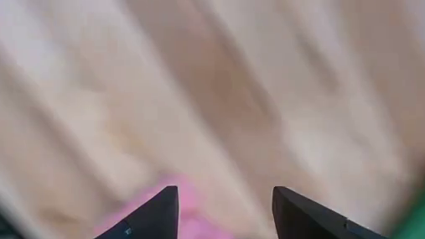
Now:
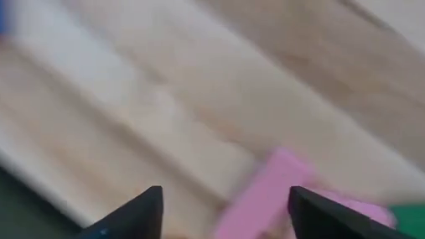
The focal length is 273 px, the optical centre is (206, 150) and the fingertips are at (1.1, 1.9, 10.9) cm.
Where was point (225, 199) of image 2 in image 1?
[120, 199]
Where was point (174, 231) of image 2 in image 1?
[66, 211]
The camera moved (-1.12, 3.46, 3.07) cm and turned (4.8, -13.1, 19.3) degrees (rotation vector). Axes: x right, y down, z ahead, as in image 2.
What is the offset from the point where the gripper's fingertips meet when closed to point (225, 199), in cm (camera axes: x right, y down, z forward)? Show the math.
Match in image 1: (120, 199)
Lens distortion: small
Corrected for the turn = (120, 199) rotated by (-4.8, 13.1, -19.3) degrees = (207, 236)
Parallax in y = 236 − 199 = 37 px
Pixels from centre = 236 − 150 = 86 px
Depth = (focal length × move down − pixels from centre × move ahead) ÷ parallax = (273 × 3.46 − 86 × 3.07) ÷ 37 = (944.58 − 264.02) ÷ 37 = 680.56 ÷ 37 = 18.4 cm
Right of the camera = (x − centre x) × depth ÷ focal length = (225 − 206) × 18.4 ÷ 273 = 1.3 cm
Down from the camera = (y − centre y) × depth ÷ focal length = (199 − 150) × 18.4 ÷ 273 = 3.3 cm
Offset = (right, down, depth) − fingertips = (1.3, 3.3, 18.4) − (1.1, 1.9, 10.9) = (0.2, 1.4, 7.5) cm
Between the fingers? no
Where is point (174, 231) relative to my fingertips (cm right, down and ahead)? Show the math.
Match in image 1: (66, 211)
Lens distortion: small
Corrected for the turn = (66, 211) rotated by (-4.8, 13.1, -19.3) degrees = (163, 261)
Parallax in y = 261 − 231 = 30 px
Pixels from centre = 261 − 150 = 111 px
Depth = (focal length × move down − pixels from centre × move ahead) ÷ parallax = (273 × 3.46 − 111 × 3.07) ÷ 30 = (944.58 − 340.77) ÷ 30 = 603.81 ÷ 30 = 20.1 cm
Right of the camera = (x − centre x) × depth ÷ focal length = (174 − 206) × 20.1 ÷ 273 = -2.4 cm
Down from the camera = (y − centre y) × depth ÷ focal length = (231 − 150) × 20.1 ÷ 273 = 6.0 cm
Offset = (right, down, depth) − fingertips = (-2.4, 6.0, 20.1) − (1.1, 1.9, 10.9) = (-3.5, 4.1, 9.2) cm
Between the fingers? no
